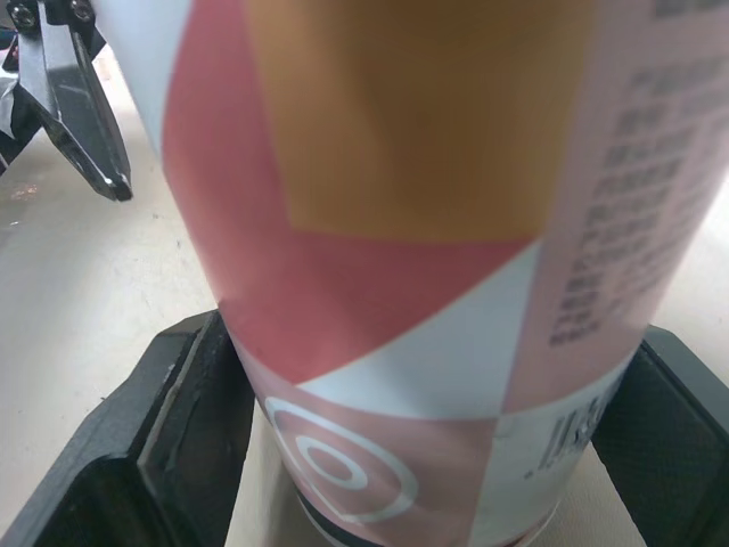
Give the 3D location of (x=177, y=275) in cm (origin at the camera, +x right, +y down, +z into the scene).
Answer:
(-6.1, 0.0, 14.3)

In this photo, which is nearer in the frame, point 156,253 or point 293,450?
point 293,450

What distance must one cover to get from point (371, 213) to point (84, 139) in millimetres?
106

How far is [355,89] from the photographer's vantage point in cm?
3.5

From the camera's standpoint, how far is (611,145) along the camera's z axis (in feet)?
0.127

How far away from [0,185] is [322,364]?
0.742 feet

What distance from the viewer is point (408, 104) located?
3.5cm

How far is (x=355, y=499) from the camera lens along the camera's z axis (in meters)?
0.065

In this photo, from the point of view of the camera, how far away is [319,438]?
60 mm

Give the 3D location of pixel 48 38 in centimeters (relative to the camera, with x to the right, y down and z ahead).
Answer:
(-8.7, -6.4, 12.0)

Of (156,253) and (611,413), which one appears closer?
(611,413)

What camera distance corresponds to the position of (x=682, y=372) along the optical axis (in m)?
0.063

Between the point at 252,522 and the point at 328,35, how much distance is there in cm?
8.5

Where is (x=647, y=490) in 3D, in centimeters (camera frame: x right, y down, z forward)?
(4.2, 3.2, 6.6)

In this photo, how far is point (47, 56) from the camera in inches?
4.64

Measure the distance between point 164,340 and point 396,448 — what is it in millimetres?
38

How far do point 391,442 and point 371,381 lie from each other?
0.033 feet

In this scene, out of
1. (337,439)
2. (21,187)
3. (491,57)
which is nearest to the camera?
(491,57)

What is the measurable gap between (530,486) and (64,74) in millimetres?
144

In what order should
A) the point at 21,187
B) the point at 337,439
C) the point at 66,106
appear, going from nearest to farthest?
the point at 337,439 < the point at 66,106 < the point at 21,187

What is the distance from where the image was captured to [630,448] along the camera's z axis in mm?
69

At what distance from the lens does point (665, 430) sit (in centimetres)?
6.3

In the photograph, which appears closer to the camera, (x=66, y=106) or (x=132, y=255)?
(x=66, y=106)
